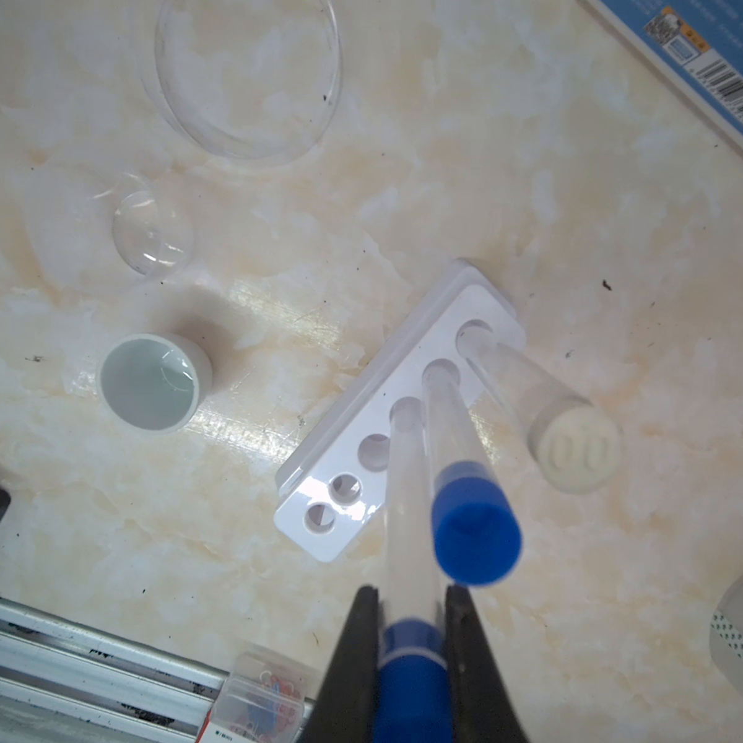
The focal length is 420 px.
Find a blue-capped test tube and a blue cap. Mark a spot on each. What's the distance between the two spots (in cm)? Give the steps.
Blue-capped test tube: at (413, 718), depth ≈ 6.4 cm
Blue cap: at (475, 527), depth ≈ 7.1 cm
Gap in the image plane ≈ 2.7 cm
Depth gap = 7.1 − 6.4 = 0.7 cm
Total distance = √(gap in the image plane² + depth gap²) = √(2.7² + 0.7²) = 2.8 cm
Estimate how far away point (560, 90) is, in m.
0.210
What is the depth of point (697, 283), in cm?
23.4
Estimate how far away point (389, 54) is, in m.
0.203
